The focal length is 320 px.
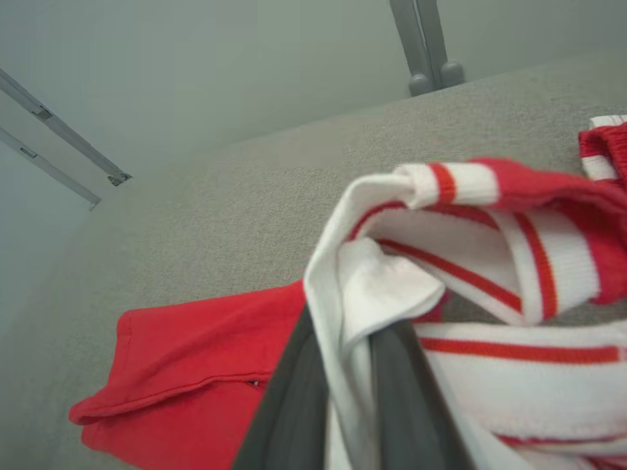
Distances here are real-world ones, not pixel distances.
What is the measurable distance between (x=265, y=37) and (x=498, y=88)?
0.44 m

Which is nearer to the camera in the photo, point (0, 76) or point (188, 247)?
point (188, 247)

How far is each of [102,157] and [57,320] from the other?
699mm

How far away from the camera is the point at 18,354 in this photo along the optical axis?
0.40 meters

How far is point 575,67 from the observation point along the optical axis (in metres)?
0.25

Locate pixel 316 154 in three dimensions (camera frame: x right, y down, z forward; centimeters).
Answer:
(0.4, -8.4, 33.5)

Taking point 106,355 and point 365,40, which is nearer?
point 106,355

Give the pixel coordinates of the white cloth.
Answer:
(381, 288)

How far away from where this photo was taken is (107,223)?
1.612ft

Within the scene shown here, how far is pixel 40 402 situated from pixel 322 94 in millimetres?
607

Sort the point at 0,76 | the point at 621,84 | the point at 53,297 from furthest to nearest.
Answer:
the point at 0,76 → the point at 53,297 → the point at 621,84

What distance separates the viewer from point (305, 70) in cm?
59.8

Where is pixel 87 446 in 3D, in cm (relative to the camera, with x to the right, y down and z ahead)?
(-16.7, 15.7, 24.5)

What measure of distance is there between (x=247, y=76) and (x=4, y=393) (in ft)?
1.95

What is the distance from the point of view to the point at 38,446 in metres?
0.29

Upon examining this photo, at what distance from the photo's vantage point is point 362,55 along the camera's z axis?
550 millimetres

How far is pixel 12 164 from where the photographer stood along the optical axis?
79.7 centimetres

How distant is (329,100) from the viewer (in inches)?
25.09
